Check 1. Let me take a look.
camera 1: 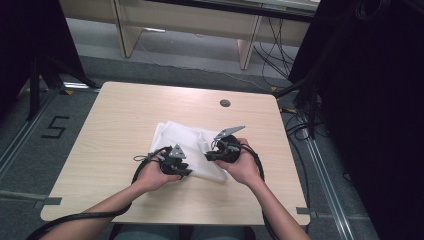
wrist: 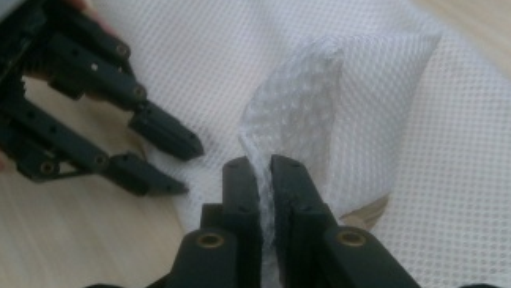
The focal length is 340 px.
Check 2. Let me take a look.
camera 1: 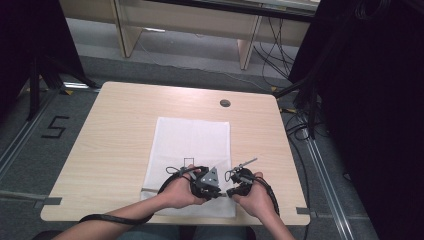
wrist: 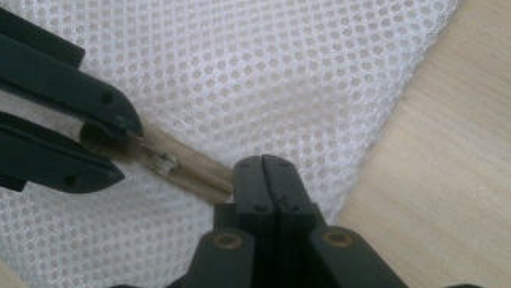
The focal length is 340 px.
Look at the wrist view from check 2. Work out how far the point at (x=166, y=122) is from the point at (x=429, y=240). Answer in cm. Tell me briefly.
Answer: Roughly 9.2 centimeters.
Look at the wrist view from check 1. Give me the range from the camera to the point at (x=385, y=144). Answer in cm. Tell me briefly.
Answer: It's about 17.7 centimeters away.
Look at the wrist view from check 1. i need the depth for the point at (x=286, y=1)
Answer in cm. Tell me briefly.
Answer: Close to 24.7 centimeters.
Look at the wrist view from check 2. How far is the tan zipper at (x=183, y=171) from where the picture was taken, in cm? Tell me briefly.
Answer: Approximately 10.9 centimeters.
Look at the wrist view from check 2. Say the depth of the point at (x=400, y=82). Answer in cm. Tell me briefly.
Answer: Estimated at 11.0 centimeters.
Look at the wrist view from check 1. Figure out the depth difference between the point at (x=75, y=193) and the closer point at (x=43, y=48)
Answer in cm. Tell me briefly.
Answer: That's about 4.7 centimeters.
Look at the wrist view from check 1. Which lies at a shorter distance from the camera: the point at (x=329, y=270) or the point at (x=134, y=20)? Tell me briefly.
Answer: I'd say the point at (x=329, y=270).
